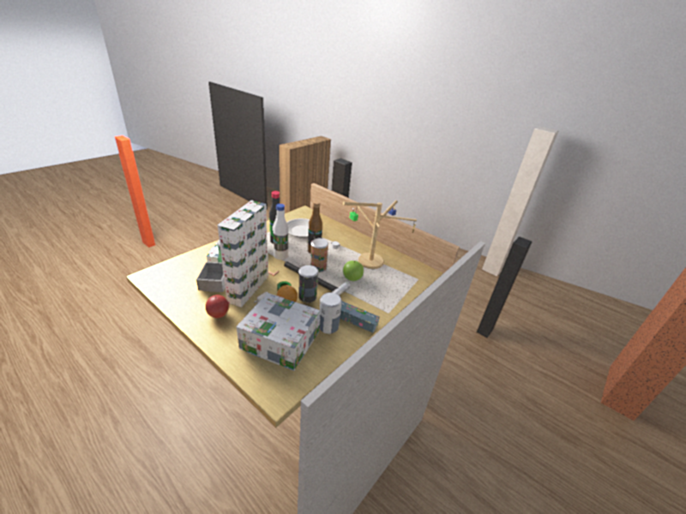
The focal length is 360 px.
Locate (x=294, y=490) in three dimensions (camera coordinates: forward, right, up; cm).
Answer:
(162.2, -21.9, -105.7)

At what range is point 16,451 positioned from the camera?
1.66m

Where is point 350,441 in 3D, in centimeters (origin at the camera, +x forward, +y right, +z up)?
(106.1, 2.2, -54.6)

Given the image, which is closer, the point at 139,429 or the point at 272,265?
the point at 272,265

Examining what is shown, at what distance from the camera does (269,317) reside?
106.2 cm

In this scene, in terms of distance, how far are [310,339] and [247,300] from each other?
0.983ft

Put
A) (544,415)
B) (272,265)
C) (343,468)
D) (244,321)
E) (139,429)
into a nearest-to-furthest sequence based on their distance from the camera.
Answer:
(244,321), (343,468), (272,265), (139,429), (544,415)

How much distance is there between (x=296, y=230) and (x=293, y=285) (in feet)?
1.31

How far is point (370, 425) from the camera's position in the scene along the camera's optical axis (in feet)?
3.80

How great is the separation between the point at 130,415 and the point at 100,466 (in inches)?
9.86

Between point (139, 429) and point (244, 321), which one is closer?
point (244, 321)

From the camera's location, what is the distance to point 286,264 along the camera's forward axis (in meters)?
1.41

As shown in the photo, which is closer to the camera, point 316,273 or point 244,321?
point 244,321

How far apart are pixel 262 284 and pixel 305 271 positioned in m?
0.21

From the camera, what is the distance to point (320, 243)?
53.91 inches

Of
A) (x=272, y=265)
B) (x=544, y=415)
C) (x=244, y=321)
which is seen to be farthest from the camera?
(x=544, y=415)

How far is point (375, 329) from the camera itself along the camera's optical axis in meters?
1.19

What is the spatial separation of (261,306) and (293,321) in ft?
0.39

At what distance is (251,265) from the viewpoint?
121.5cm

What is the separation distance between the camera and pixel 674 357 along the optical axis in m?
1.82

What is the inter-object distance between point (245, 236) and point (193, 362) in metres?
1.37

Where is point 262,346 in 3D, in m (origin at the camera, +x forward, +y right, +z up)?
(1.021, -0.228, -0.255)

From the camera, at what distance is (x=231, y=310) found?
1.20 meters
